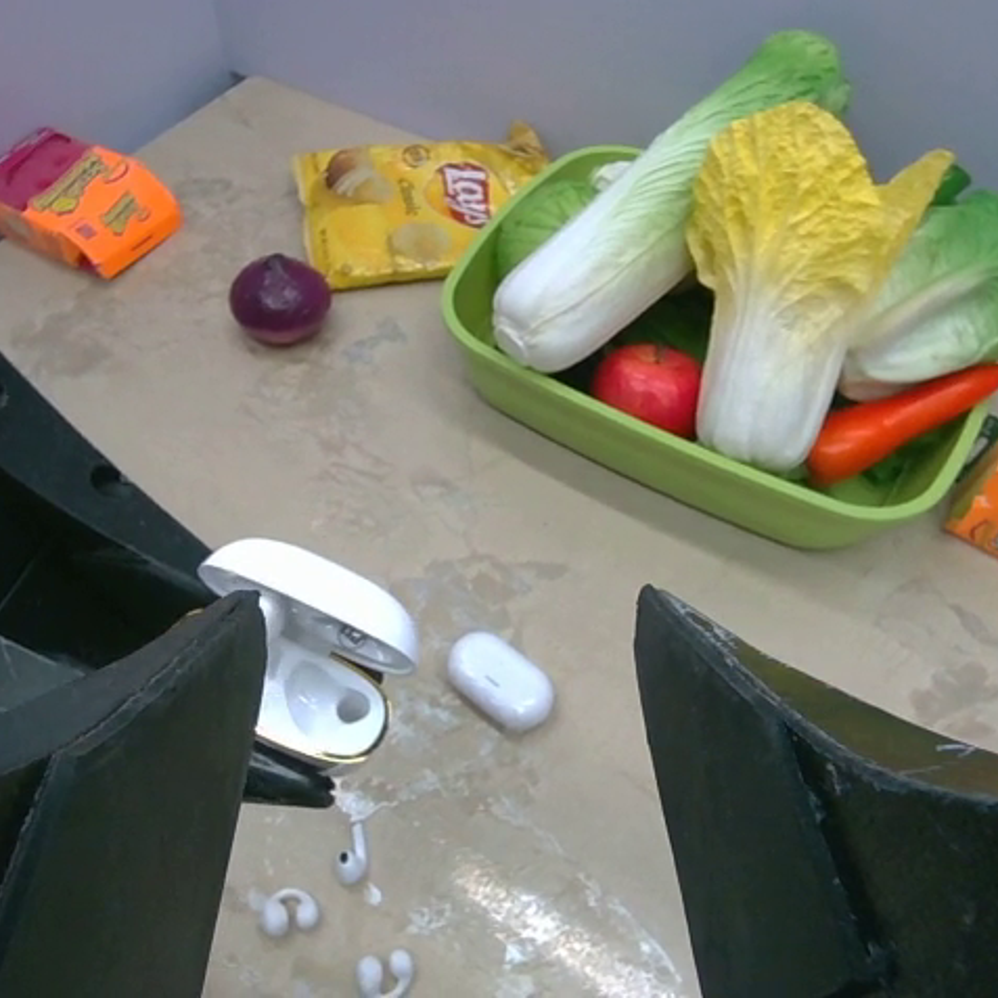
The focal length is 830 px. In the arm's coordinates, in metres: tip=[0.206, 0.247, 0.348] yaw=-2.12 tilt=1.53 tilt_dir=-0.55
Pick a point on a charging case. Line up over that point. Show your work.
Charging case: at (339, 632)
Going straight down, the gripper lands at: (453, 944)
Offset right in the picture ~ -0.024 m
Offset up in the picture ~ 0.015 m
Picture right, in the arm's axes = (cos(yaw), sin(yaw)) = (cos(-2.12), sin(-2.12)) = (-0.522, -0.853)
Picture up, in the arm's axes = (-sin(yaw), cos(yaw)) = (0.853, -0.522)
Move = offset right * picture right + offset up * picture up = -0.024 * (-0.522, -0.853) + 0.015 * (0.853, -0.522) = (0.025, 0.013) m
Goal = tip + move = (0.206, 0.247) + (0.025, 0.013) = (0.231, 0.260) m
Distance to move = sqrt(0.025**2 + 0.013**2) = 0.028 m
Lined up before the move (within 0.02 m)? 0.028 >= 0.02, so no
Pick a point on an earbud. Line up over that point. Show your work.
Earbud: at (275, 919)
Going straight down, the gripper lands at: (453, 944)
Offset right in the picture ~ -0.089 m
Offset up in the picture ~ 0.010 m
Picture right, in the arm's axes = (cos(yaw), sin(yaw)) = (cos(-2.12), sin(-2.12)) = (-0.522, -0.853)
Picture up, in the arm's axes = (-sin(yaw), cos(yaw)) = (0.853, -0.522)
Move = offset right * picture right + offset up * picture up = -0.089 * (-0.522, -0.853) + 0.010 * (0.853, -0.522) = (0.055, 0.071) m
Goal = tip + move = (0.206, 0.247) + (0.055, 0.071) = (0.261, 0.318) m
Distance to move = sqrt(0.055**2 + 0.071**2) = 0.090 m
Lined up before the move (within 0.02 m)? 0.090 >= 0.02, so no
